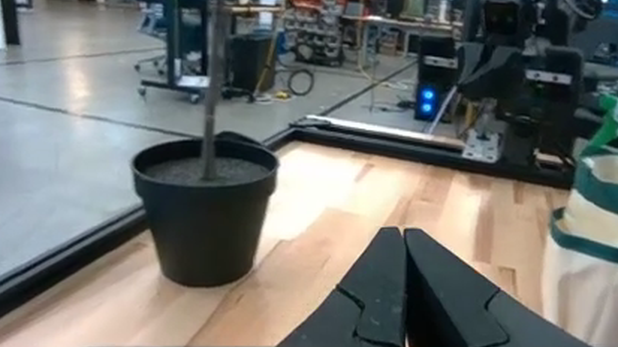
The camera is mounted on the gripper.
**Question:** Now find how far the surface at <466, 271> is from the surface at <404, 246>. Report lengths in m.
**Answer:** ~0.016 m

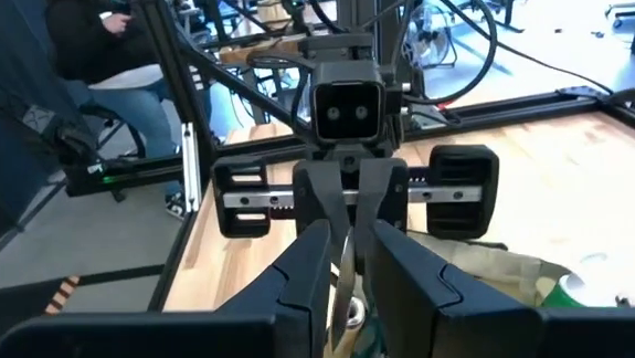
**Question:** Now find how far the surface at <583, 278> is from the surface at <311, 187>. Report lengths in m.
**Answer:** ~0.148 m

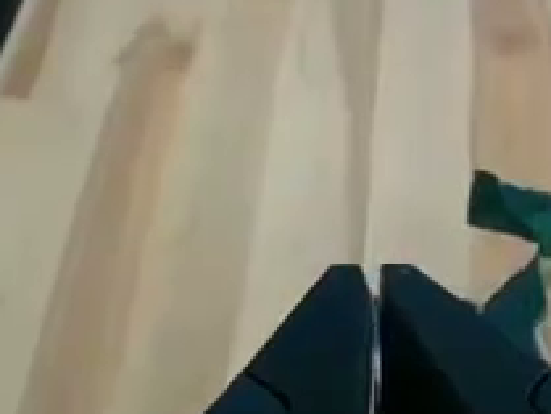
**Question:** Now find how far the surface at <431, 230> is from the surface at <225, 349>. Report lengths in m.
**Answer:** ~0.098 m

